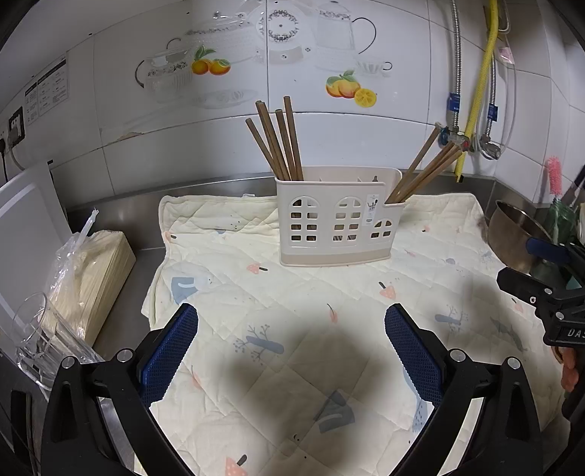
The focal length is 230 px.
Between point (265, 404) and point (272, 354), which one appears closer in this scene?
point (265, 404)

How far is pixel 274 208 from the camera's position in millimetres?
399

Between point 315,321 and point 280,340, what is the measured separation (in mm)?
52

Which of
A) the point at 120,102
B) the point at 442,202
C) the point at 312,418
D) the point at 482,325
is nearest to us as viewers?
the point at 312,418

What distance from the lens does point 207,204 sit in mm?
373

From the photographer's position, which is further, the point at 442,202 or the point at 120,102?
the point at 442,202

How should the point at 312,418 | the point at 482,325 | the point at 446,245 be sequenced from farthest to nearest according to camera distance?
the point at 446,245 → the point at 482,325 → the point at 312,418

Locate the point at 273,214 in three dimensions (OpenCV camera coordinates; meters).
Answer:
(-0.032, -0.041, 0.405)

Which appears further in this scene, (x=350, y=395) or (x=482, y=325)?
(x=482, y=325)

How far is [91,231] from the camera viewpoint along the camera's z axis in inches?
14.61

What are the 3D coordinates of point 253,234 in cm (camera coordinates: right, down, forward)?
(-6.9, -0.7, 41.5)

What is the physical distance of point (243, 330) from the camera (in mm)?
270

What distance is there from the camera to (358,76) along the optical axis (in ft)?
1.086

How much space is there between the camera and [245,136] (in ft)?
1.212

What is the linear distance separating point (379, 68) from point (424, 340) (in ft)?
1.461

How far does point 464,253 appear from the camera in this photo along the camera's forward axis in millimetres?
382

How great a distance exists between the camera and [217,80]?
11.97 inches

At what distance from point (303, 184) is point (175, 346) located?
246mm

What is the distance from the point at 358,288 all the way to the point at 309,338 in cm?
11.1

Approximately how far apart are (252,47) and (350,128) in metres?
0.228

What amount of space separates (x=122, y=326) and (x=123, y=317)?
18mm

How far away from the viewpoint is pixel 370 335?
0.261 metres

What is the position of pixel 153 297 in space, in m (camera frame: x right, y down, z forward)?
(-0.199, 0.085, 0.283)
